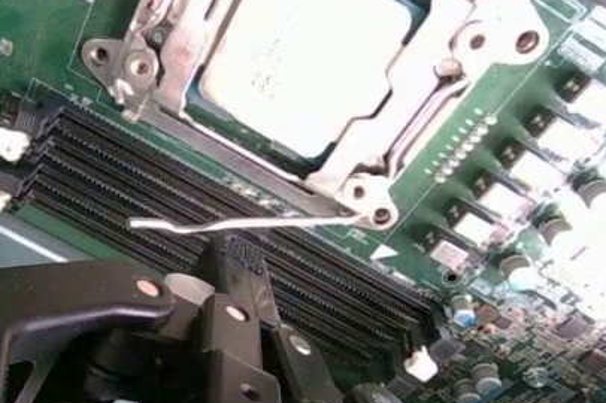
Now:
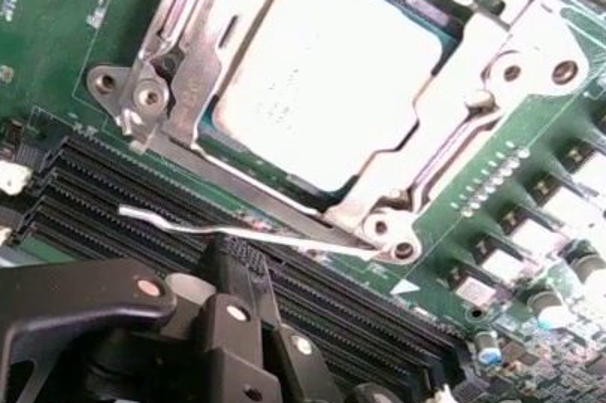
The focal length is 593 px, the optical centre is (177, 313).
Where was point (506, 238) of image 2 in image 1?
[477, 202]
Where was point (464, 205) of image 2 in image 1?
[437, 171]
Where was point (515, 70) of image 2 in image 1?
[480, 40]
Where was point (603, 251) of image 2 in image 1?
[568, 214]
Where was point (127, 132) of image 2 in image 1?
[119, 101]
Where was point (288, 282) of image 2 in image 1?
[274, 248]
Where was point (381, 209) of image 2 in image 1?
[359, 174]
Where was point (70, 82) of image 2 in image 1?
[66, 55]
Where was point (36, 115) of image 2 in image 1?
[34, 87]
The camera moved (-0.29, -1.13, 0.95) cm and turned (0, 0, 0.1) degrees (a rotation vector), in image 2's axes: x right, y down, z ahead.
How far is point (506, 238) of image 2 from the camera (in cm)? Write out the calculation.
Match in image 1: (477, 202)
Lens distortion: small
Corrected for the turn = (477, 202) rotated by (0, 0, -0.1) degrees = (477, 201)
Disparity in y = 201 - 238 = -37 px
Pixels from centre = 201 - 313 = -112 px
Depth = (focal length × move down - pixels from centre × move ahead) / disparity = (593 × (-1.13) - (-112) × 0.95) / (-37) = (-670.09 - (-106.4)) / (-37) = -563.69 / (-37) = 15.2 cm
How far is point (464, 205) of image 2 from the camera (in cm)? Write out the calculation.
Match in image 1: (437, 171)
Lens distortion: small
Corrected for the turn = (437, 171) rotated by (0, 0, -0.1) degrees = (437, 171)
Disparity in y = 171 - 205 = -34 px
Pixels from centre = 171 - 313 = -142 px
Depth = (focal length × move down - pixels from centre × move ahead) / disparity = (593 × (-1.13) - (-142) × 0.95) / (-34) = (-670.09 - (-134.9)) / (-34) = -535.19 / (-34) = 15.7 cm
